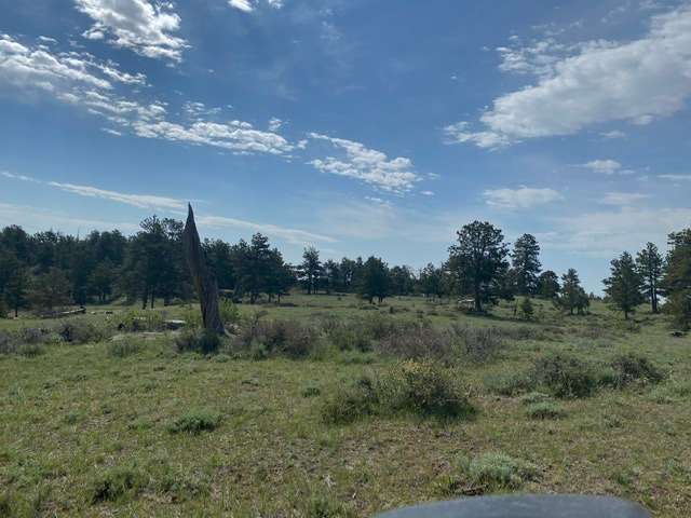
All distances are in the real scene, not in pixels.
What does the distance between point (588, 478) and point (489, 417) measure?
9.47ft

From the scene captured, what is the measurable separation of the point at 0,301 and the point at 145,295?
15.1 metres

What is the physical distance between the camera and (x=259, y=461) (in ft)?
21.8

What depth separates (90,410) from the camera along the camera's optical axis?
931cm

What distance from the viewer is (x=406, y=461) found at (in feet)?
21.6

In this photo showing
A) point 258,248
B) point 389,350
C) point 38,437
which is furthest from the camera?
point 258,248

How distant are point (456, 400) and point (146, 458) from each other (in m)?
5.69

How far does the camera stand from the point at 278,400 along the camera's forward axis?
33.2 ft

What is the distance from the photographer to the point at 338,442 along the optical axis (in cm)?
736

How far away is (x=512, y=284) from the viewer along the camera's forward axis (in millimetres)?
77125

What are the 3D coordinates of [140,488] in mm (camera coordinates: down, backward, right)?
(2932, -5773, -2615)

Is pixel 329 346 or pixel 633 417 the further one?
pixel 329 346

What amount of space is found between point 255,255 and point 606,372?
2336 inches

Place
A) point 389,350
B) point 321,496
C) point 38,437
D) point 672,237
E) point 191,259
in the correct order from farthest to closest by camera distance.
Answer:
point 672,237 → point 191,259 → point 389,350 → point 38,437 → point 321,496

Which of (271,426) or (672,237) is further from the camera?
(672,237)

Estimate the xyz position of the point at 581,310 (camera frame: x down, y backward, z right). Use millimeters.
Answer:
(6087, -53625, 28002)

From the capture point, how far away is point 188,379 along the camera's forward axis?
41.0 feet

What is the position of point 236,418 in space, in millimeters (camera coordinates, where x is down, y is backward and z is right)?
(3060, -8680, -2085)

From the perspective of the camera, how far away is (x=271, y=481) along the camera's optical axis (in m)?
5.97

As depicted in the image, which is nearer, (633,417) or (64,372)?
(633,417)

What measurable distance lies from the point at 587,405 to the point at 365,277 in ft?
171

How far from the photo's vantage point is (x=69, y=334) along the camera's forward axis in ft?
68.6

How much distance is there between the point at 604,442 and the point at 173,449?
6.79 m
